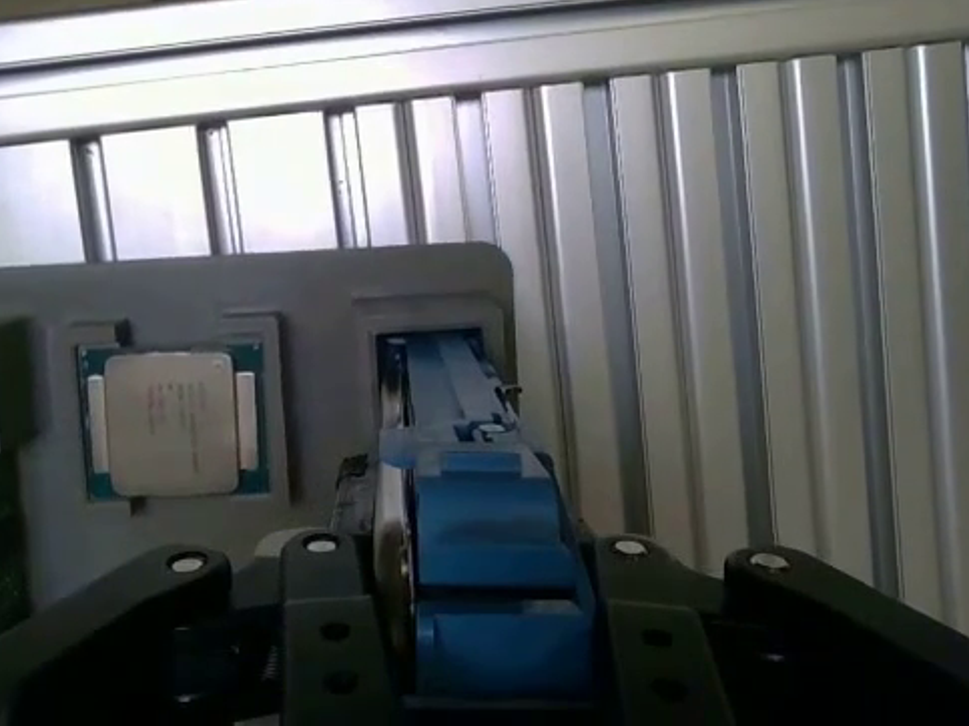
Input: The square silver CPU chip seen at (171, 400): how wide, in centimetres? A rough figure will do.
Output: That'd be about 4 cm.
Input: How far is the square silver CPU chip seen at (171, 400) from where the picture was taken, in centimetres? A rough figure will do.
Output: Roughly 23 cm from the viewpoint.
